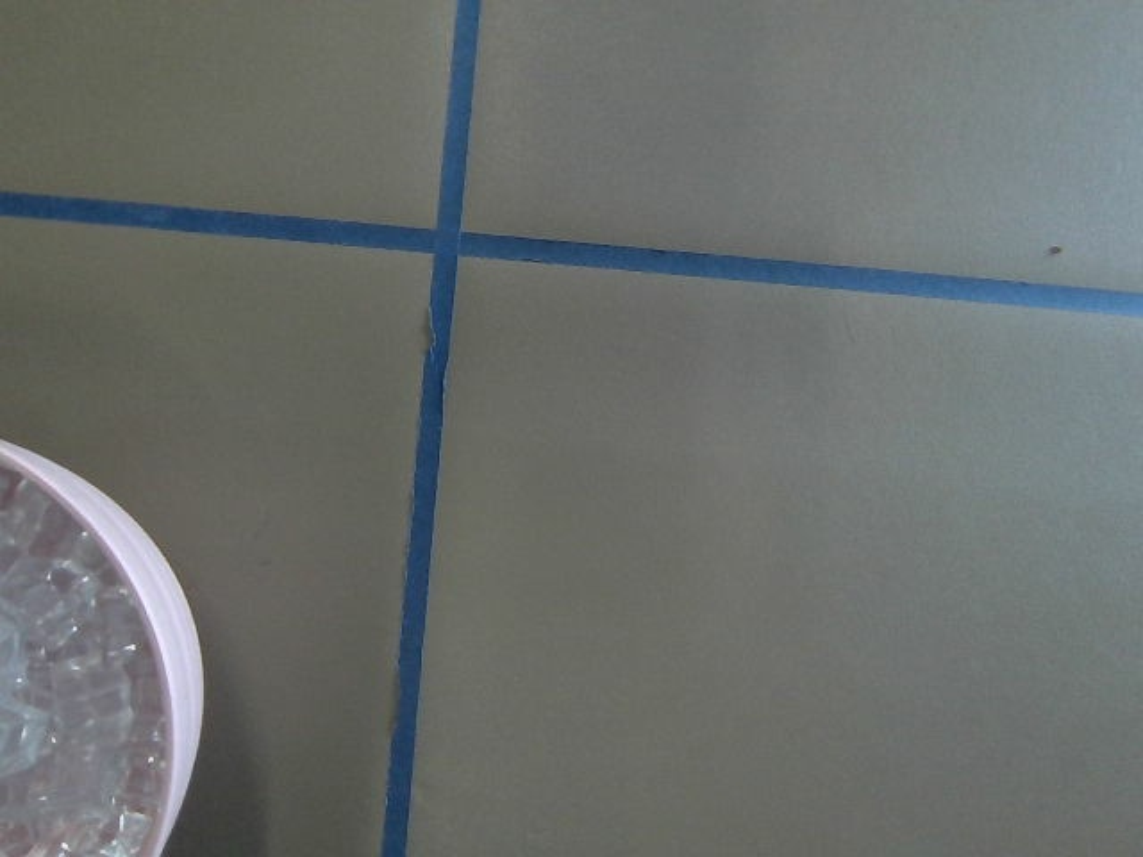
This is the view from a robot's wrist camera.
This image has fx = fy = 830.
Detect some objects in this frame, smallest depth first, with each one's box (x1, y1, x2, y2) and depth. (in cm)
1. pink bowl: [0, 441, 204, 857]; 26.0 cm
2. clear ice cube: [27, 503, 82, 557]; 27.9 cm
3. clear ice cube: [0, 605, 27, 687]; 28.1 cm
4. clear ice cube: [0, 466, 21, 511]; 28.1 cm
5. clear ice cube: [0, 532, 23, 575]; 28.1 cm
6. clear ice cube: [98, 587, 148, 662]; 28.2 cm
7. clear ice cube: [0, 698, 50, 777]; 28.3 cm
8. clear ice cube: [50, 623, 107, 671]; 28.3 cm
9. clear ice cube: [52, 664, 134, 746]; 28.4 cm
10. clear ice cube: [27, 746, 125, 828]; 28.6 cm

